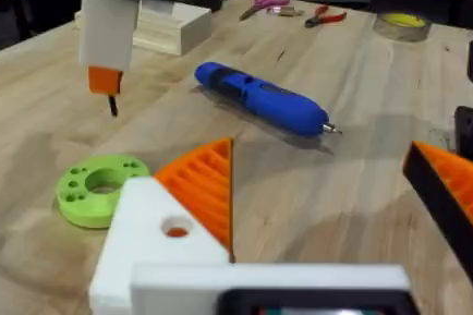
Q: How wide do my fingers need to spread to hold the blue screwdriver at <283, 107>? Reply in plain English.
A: roughly 1.7 inches
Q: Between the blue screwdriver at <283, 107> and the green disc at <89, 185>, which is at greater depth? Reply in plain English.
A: The blue screwdriver, it's more distant.
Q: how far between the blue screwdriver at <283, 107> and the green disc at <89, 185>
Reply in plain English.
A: Roughly 9.3 inches.
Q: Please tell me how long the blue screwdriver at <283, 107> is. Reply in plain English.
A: Roughly 8.5 inches.
